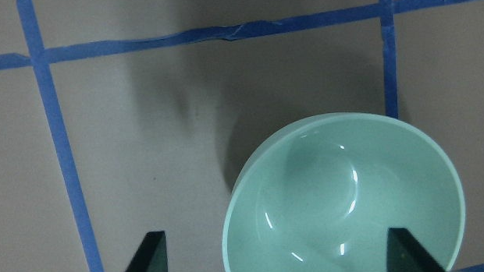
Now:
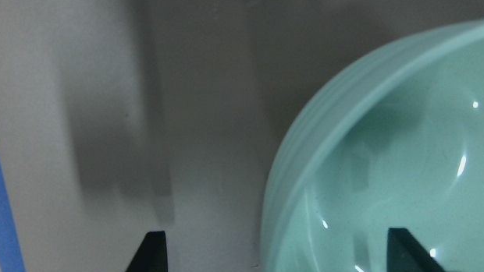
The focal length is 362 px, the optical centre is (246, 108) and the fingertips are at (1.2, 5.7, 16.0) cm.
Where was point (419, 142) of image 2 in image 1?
[318, 172]
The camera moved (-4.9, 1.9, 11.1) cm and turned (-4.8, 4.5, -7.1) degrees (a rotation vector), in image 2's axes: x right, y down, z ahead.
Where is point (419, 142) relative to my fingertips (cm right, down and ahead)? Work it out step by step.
Same point in image 1: (318, 172)
Lens distortion: small
With the camera's turn undone = (318, 172) rotated by (4.8, -4.5, 7.1) degrees = (282, 147)
Disparity in x = 282 − 419 = -137 px
Pixels from centre = 282 − 246 = 36 px
Depth = (focal length × move right − pixels from centre × move ahead) / disparity = (362 × (-4.9) − 36 × 11.1) / (-137) = (-1773.8 − 399.6) / (-137) = -2173.4 / (-137) = 15.9 cm
Right of the camera = (x − centre x) × depth / focal length = (419 − 246) × 15.9 / 362 = 7.6 cm
Down from the camera = (y − centre y) × depth / focal length = (142 − 108) × 15.9 / 362 = 1.5 cm
From the fingertips = (right, down, depth) − fingertips = (7.6, 1.5, 15.9) − (1.2, 5.7, 16.0) = (6.4, -4.2, -0.1) cm
Is that point where the fingertips would close? no
